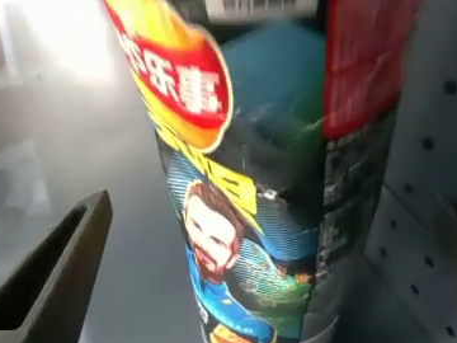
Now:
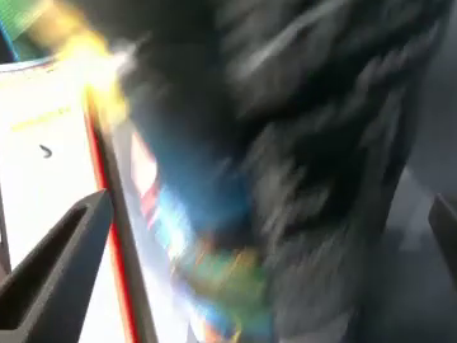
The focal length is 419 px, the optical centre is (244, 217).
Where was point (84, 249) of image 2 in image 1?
on the gripper
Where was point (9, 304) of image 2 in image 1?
on the gripper
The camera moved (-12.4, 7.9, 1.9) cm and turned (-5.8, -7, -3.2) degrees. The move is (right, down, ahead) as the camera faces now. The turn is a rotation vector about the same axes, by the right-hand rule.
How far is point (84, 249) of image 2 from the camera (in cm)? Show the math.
In image 1: it moves with the camera, so can't triangulate
Depth by eye ≈ 10.0 cm
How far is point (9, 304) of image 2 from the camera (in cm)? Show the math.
In image 1: it moves with the camera, so can't triangulate
Depth by eye ≈ 8.1 cm
